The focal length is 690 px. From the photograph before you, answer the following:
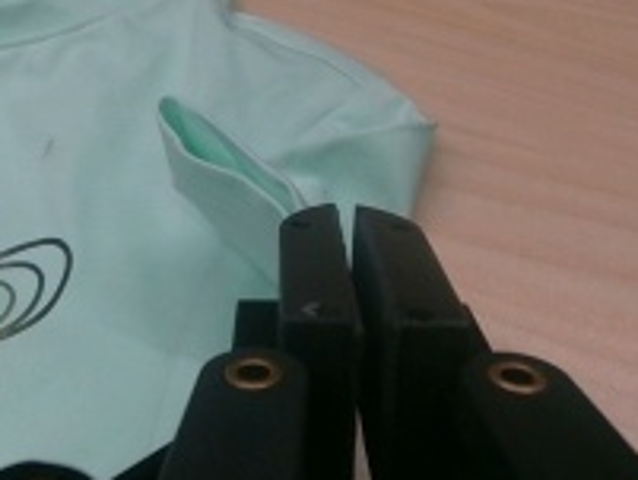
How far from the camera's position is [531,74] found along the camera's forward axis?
0.20 m

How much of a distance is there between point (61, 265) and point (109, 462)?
5.0cm

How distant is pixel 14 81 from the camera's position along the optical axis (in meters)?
0.20

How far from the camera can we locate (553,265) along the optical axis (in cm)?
16.0

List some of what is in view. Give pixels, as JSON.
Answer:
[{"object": "sleeve hem", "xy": [230, 170]}]

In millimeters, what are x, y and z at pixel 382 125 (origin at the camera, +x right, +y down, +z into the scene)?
(16, -28, 172)

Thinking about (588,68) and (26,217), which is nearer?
(26,217)

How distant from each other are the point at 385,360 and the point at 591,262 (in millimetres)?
100

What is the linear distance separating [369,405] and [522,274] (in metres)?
0.09

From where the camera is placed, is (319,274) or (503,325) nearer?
(319,274)

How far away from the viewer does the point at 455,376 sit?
0.07m

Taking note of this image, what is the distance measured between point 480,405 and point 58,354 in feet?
0.35

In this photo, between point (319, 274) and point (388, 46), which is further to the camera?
point (388, 46)

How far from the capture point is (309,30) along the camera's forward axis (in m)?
0.21

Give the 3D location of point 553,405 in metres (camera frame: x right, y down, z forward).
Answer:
(0.022, 0.015, 0.067)

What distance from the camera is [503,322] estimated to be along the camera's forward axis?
0.15 meters

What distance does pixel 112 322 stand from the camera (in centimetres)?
15.2

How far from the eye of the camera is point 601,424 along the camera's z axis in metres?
0.06
